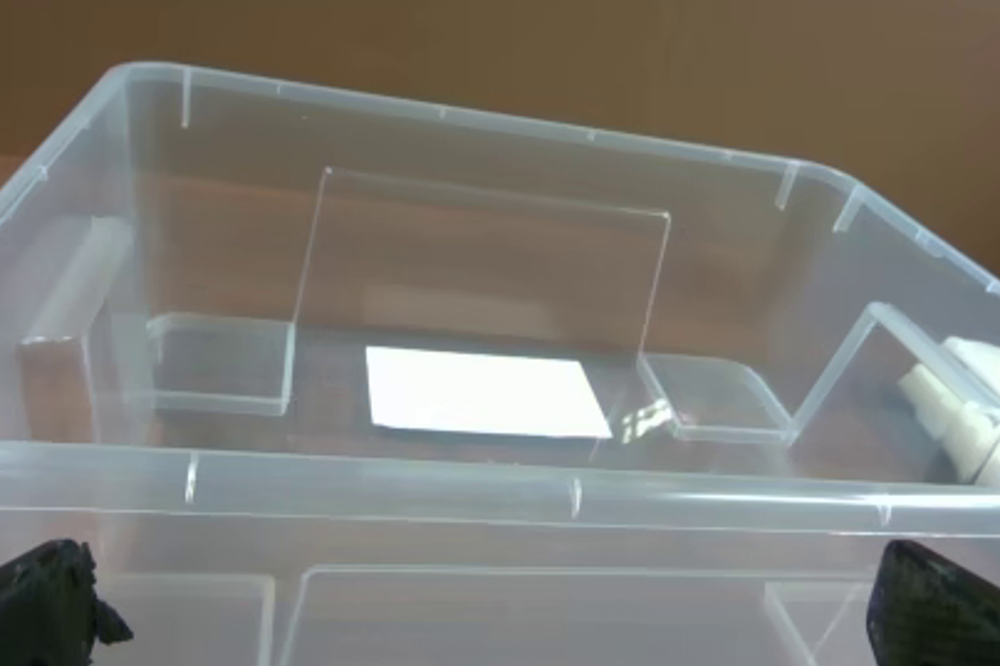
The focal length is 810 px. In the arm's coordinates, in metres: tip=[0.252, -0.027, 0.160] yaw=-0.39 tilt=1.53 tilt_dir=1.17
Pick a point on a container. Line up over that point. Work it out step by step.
Container: pixel (429, 370)
Where the gripper would land: below the image
Gap right in the image ≈ 0.002 m
Gap up in the image ≈ 0.293 m
Image right, in the arm's axes = (cos(yaw), sin(yaw)) = (cos(-0.39), sin(-0.39)) = (0.925, -0.380)
Image up, in the arm's axes = (-sin(yaw), cos(yaw)) = (0.380, 0.925)
Move = gap right × image right + gap up × image up = 0.002 × (0.925, -0.380) + 0.293 × (0.380, 0.925) = (0.113, 0.270) m
Goal = tip + move = (0.252, -0.027) + (0.113, 0.270) = (0.365, 0.243) m
Length of the move = √(0.113² + 0.270²) = 0.293 m
Lined up already (within 0.02 m)? 0.293 ≥ 0.02, so no
